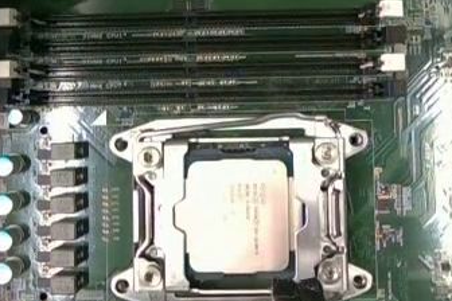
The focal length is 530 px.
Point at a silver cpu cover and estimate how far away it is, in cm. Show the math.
Location: (238, 198)
Edges: (134, 216), (345, 209)
Size in pixels = √((345 - 134)² + (216 - 209)²) = 211 px
Real size ≈ 8.2 cm
Depth = focal length × real size / size in pixels = 530 × 8.2 / 211 = 20.6 cm
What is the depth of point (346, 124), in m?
0.21
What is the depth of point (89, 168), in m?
0.21
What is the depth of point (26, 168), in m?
0.21
